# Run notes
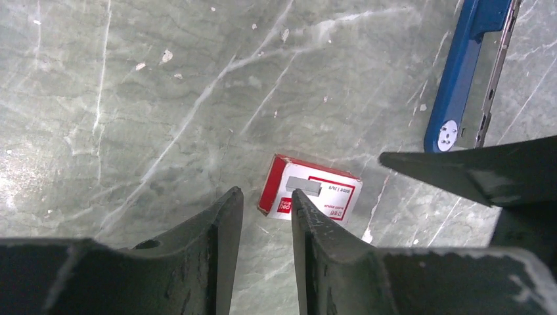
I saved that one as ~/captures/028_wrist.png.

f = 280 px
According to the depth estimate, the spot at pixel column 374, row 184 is 9.3 inches from the camera.
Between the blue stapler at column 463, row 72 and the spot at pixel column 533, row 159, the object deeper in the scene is the blue stapler at column 463, row 72.
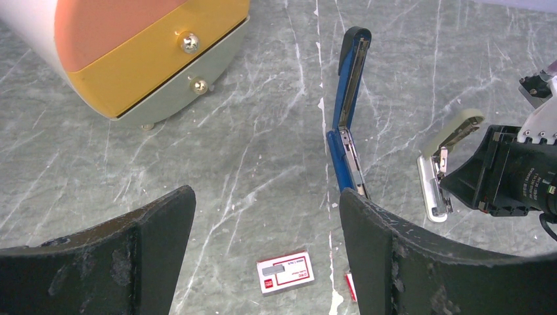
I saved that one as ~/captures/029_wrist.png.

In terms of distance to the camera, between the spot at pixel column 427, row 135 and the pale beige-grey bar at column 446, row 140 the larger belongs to the spot at pixel column 427, row 135.
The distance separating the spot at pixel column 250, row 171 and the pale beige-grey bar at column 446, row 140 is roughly 11.2 inches.
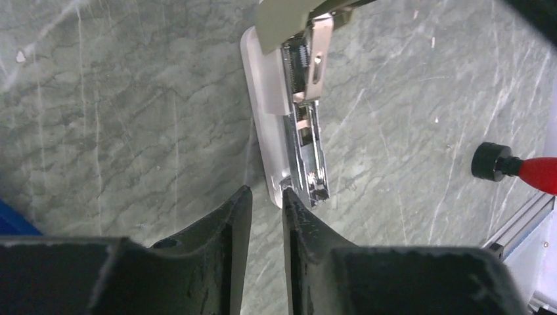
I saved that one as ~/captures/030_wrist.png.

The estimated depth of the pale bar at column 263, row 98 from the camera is 5.9 inches.
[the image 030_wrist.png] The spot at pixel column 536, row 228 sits 18.4 inches from the camera.
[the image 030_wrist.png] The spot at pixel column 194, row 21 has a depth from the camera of 5.2 inches.
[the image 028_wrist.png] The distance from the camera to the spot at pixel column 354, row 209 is 9.2 inches.
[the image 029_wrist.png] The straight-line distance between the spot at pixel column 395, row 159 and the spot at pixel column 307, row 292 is 9.6 inches.
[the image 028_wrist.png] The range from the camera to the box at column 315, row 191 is 7.4 inches.
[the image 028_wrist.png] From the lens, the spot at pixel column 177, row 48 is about 5.4 inches away.
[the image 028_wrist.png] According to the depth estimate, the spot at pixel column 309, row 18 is 6.6 inches from the camera.
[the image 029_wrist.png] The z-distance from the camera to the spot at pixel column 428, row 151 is 17.4 inches.
